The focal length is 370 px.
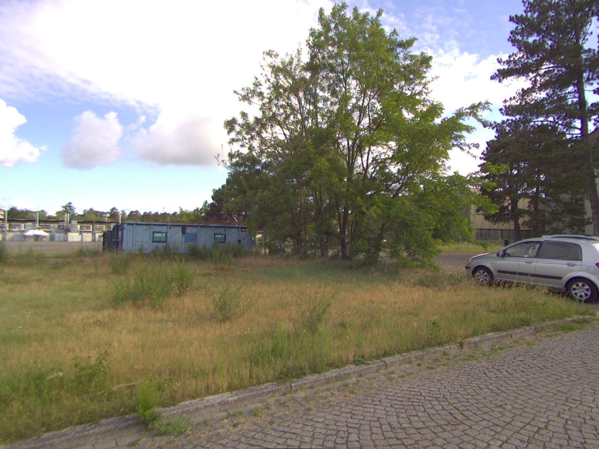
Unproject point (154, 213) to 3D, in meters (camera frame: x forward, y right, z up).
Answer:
(18.71, -7.41, 0.55)

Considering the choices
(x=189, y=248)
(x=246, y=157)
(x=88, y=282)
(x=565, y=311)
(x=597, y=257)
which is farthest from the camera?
(x=189, y=248)

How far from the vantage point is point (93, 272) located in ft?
39.2

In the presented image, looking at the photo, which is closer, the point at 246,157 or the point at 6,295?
the point at 6,295

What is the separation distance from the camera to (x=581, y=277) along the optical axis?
9041mm

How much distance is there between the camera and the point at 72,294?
332 inches

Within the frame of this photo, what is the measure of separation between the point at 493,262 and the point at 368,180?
169 inches

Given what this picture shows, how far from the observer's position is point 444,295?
8.54 m

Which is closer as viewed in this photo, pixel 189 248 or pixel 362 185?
pixel 362 185

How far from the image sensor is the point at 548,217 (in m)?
46.1

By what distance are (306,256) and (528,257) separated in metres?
7.65

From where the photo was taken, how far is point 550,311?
23.7 ft

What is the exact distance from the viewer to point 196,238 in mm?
18290

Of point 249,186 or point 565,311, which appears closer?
point 565,311

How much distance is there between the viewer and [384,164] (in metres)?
13.5

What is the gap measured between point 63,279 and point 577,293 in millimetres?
13915

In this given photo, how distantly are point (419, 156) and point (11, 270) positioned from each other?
44.9 feet

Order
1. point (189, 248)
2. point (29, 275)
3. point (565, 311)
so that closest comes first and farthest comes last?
1. point (565, 311)
2. point (29, 275)
3. point (189, 248)

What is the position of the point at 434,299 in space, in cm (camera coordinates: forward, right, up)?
(837, 306, -163)

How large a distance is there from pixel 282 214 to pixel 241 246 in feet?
9.88

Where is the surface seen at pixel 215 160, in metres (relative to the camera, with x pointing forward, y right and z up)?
(19.65, -4.47, 3.29)

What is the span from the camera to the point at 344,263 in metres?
12.7

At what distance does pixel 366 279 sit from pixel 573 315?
484 cm
